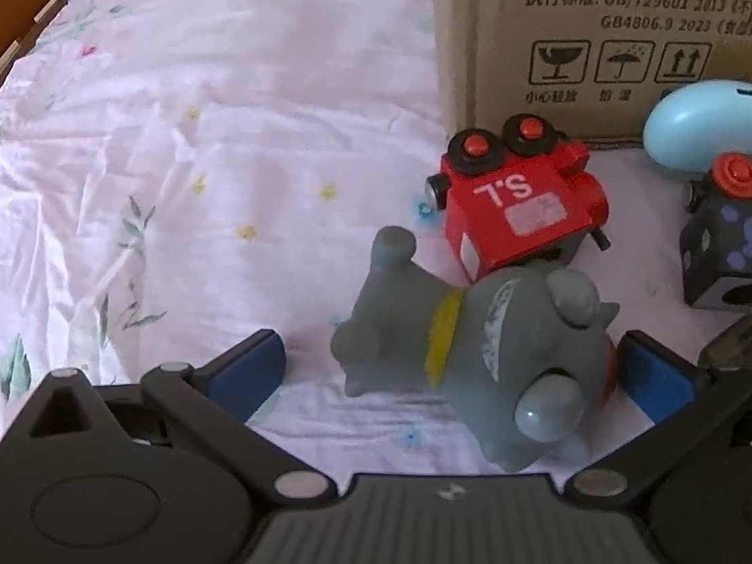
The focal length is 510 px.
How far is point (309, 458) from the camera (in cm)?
13.0
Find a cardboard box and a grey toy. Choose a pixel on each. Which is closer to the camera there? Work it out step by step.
Cardboard box: at (662, 43), depth ≈ 15.8 cm
Grey toy: at (478, 350), depth ≈ 11.6 cm
Comparison: 11.6 < 15.8
Answer: grey toy
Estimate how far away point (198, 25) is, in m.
0.253
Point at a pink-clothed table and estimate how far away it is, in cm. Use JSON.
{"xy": [185, 98], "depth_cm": 21.3}
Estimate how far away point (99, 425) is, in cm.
6.3
